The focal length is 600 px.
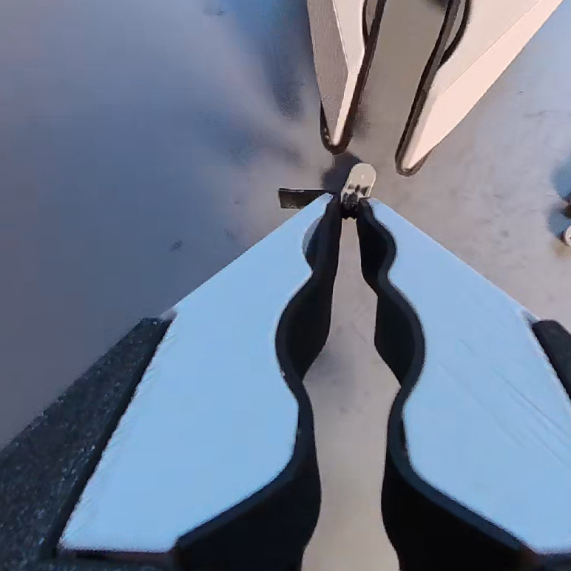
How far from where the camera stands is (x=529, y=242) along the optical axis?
172 mm

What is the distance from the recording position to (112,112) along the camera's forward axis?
17.4 cm

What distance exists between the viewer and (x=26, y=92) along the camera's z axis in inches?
6.86

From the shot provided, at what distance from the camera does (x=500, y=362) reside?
85mm

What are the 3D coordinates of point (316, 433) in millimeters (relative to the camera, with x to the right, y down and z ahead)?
(10, 40, 162)

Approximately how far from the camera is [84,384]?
3.50 inches

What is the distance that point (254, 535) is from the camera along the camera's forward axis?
2.74 inches

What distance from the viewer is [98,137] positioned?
173mm

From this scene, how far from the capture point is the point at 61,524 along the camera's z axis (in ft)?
0.231

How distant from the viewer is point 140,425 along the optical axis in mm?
82
